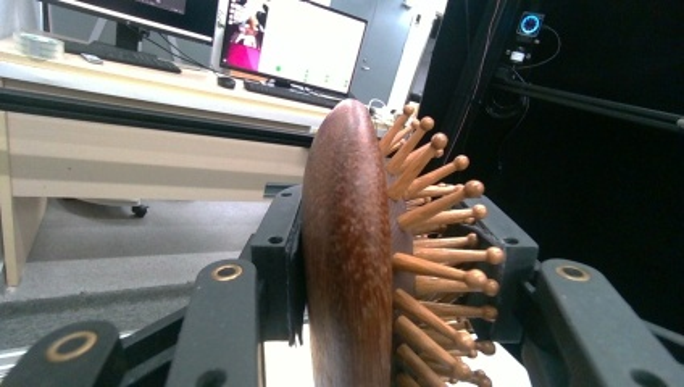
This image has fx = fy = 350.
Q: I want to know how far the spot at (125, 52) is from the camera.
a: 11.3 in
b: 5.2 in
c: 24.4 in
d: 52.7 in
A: d
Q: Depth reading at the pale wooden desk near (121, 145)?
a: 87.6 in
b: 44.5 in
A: b
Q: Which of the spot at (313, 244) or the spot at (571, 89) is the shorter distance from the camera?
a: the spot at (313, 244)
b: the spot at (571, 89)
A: a
